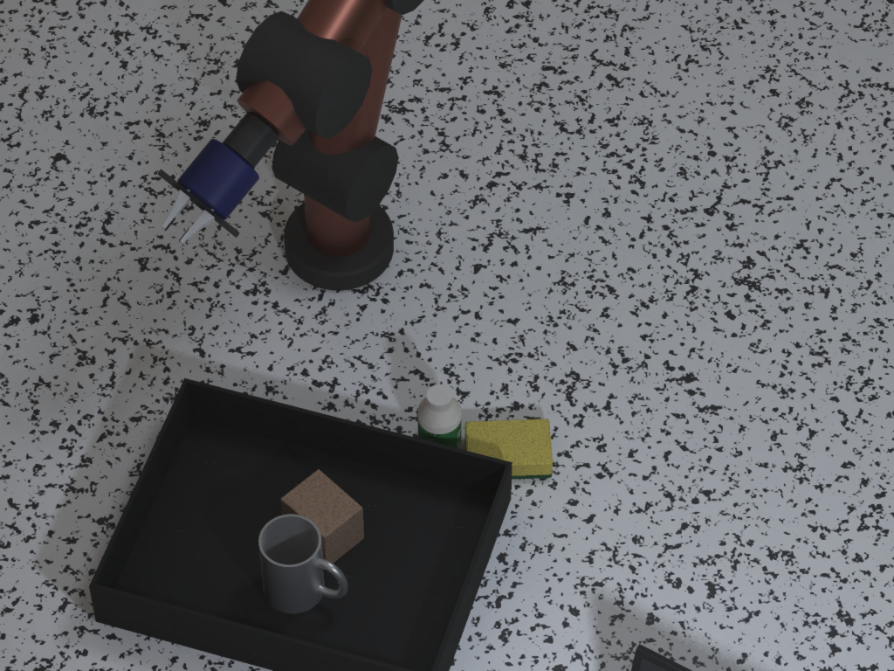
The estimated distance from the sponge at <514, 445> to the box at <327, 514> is 0.25 meters.
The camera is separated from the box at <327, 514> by 3.17 meters.
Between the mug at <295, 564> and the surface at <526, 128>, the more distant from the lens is the surface at <526, 128>.
